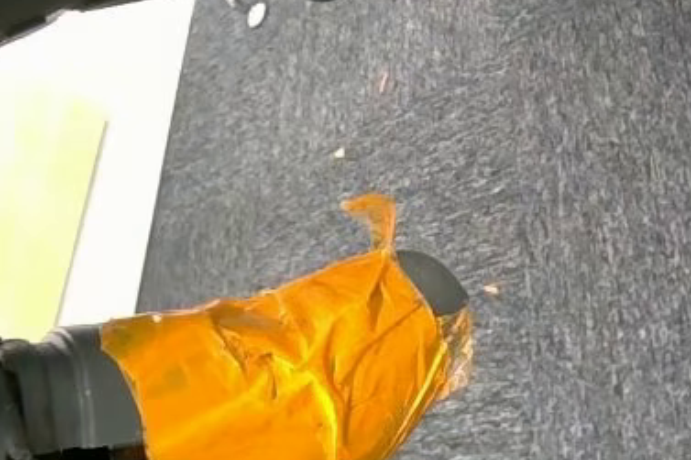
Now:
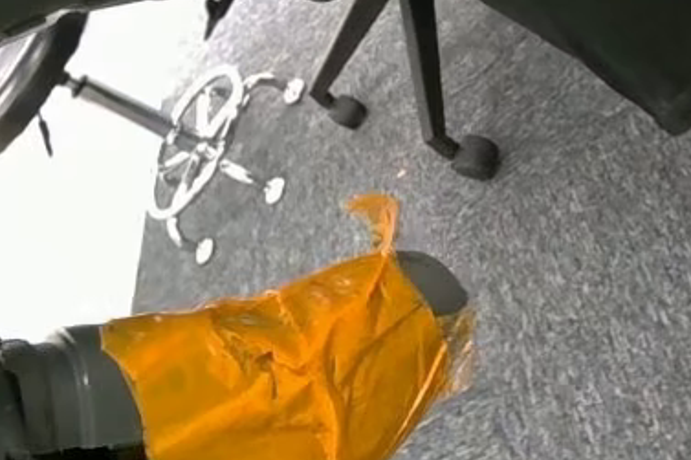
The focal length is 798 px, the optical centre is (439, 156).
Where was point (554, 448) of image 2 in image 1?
[573, 260]
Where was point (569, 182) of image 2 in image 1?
[636, 3]
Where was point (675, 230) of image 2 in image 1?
out of view
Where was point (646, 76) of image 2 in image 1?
out of view
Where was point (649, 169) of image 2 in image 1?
out of view
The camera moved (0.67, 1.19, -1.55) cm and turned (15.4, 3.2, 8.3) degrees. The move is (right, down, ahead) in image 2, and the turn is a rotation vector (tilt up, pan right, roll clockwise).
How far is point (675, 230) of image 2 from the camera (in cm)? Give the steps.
In image 1: out of view, so can't triangulate
Estimated depth ~ 67.0 cm
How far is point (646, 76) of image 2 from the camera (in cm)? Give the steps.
In image 1: out of view, so can't triangulate
Estimated depth ~ 49.7 cm
